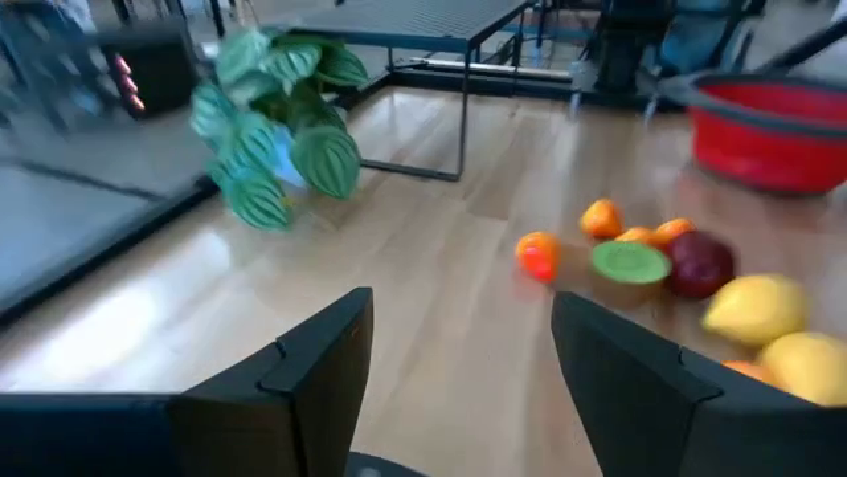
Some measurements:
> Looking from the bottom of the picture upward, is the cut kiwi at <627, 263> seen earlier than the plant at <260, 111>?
yes
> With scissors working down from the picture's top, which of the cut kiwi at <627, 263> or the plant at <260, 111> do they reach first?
the plant
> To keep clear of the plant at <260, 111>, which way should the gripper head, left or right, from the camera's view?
right
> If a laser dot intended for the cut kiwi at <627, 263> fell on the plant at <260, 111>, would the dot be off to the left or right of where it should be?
left
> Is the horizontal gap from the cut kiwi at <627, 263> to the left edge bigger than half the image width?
yes
